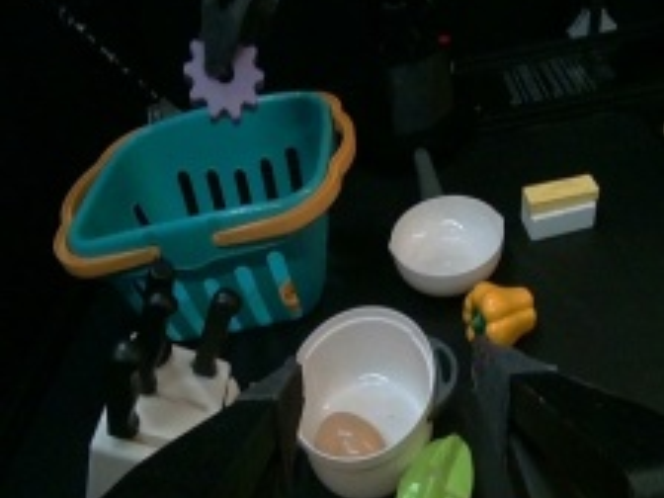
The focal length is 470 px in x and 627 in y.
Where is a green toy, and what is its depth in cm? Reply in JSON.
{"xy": [431, 493], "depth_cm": 31.4}
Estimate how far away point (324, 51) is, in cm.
80.6
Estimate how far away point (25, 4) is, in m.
0.546
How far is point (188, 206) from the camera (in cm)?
56.0
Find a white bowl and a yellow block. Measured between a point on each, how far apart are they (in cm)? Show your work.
White bowl: at (449, 244), depth ≈ 51.4 cm
Yellow block: at (555, 203), depth ≈ 49.6 cm
Difference across the image ≈ 11.6 cm
Depth difference = 51.4 - 49.6 = 1.8 cm
Straight-line distance = √(difference across the image² + depth difference²) = √(11.6² + 1.8²) = 11.7 cm
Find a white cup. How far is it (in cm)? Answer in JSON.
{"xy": [366, 392], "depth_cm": 41.4}
